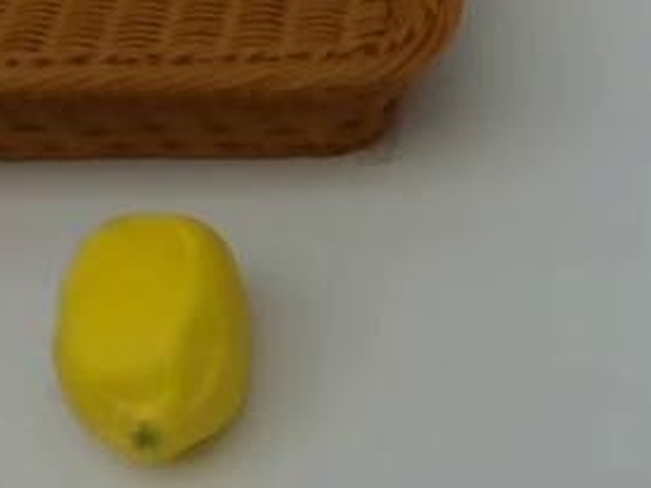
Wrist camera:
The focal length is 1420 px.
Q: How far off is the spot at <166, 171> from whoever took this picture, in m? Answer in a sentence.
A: The spot at <166, 171> has a depth from the camera of 0.544 meters.
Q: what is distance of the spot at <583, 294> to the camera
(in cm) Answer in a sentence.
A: From where the picture was taken, the spot at <583, 294> is about 48.1 centimeters away.
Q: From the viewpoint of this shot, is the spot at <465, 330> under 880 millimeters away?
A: yes
